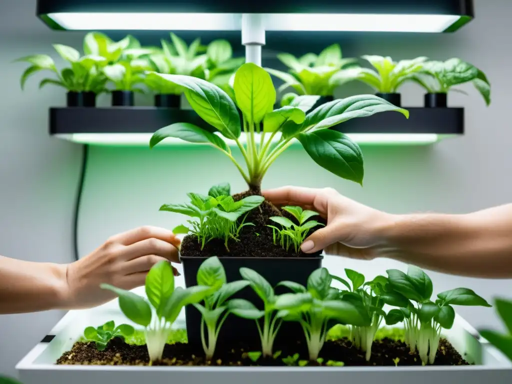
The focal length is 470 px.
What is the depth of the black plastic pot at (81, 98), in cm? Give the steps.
Edge pixels: (66, 98), (96, 99)
True span: about 6.4 cm
Span in the image = sqrt((96 - 66)^2 + (99 - 98)^2) = 30 px
Depth = focal length * true span / span in the image = 470 * 6.4 / 30 = 100.3 cm
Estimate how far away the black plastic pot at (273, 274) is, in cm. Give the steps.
Edge pixels: (180, 259), (323, 257)
True span: about 18.1 cm
Span in the image = sqrt((323 - 180)^2 + (259 - 257)^2) = 143 px
Depth = focal length * true span / span in the image = 470 * 18.1 / 143 = 59.5 cm
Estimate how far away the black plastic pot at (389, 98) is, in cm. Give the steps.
Edge pixels: (375, 95), (400, 95)
True span: about 5.5 cm
Span in the image = 400 - 375 = 25 px
Depth = focal length * true span / span in the image = 470 * 5.5 / 25 = 103.4 cm
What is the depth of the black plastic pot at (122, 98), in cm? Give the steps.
Edge pixels: (111, 98), (133, 98)
True span: about 4.8 cm
Span in the image = 133 - 111 = 22 px
Depth = focal length * true span / span in the image = 470 * 4.8 / 22 = 102.5 cm
